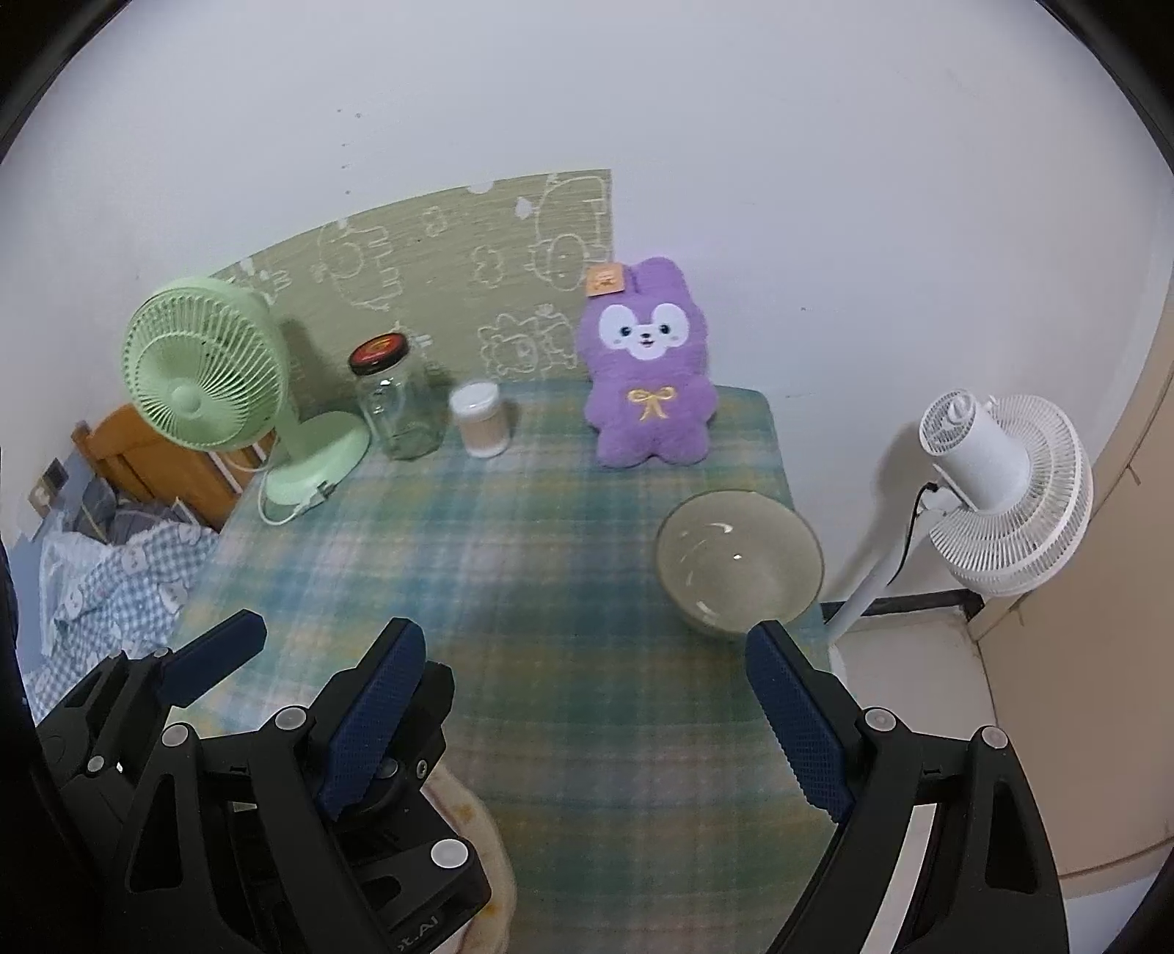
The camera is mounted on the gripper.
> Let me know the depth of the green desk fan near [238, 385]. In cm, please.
33.4 cm
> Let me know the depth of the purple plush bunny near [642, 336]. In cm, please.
42.2 cm
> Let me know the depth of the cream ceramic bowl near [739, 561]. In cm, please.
34.8 cm
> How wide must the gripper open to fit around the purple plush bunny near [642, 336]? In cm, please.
12.3 cm
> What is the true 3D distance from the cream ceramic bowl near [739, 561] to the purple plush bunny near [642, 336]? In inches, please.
9.2 in
